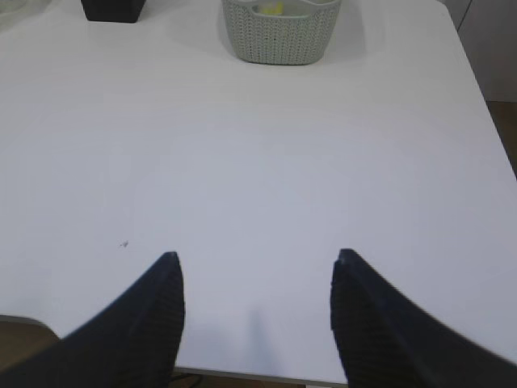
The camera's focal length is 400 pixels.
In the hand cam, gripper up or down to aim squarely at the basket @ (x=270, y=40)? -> up
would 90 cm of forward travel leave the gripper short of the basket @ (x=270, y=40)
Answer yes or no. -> no
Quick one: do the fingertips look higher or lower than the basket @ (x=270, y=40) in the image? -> lower
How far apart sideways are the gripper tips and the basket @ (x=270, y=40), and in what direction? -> right 2.6 cm
